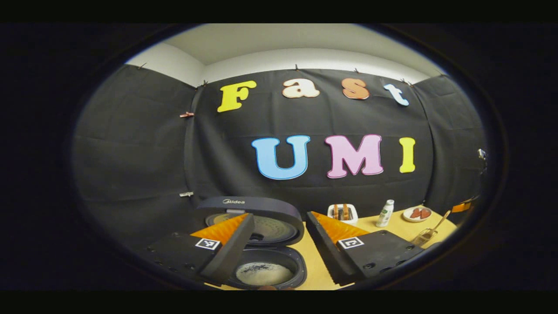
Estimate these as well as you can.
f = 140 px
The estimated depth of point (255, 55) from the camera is 89 cm.
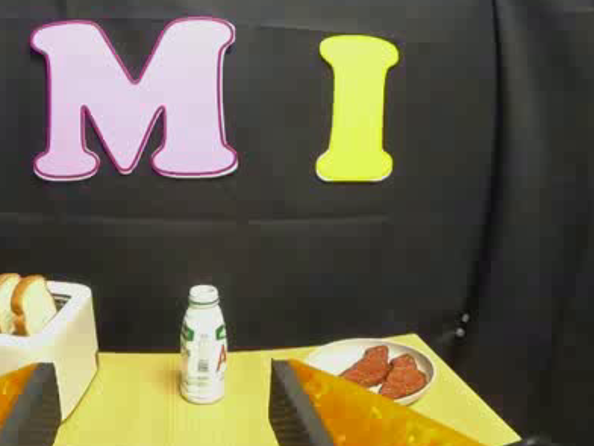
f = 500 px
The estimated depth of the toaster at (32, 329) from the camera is 54 cm.
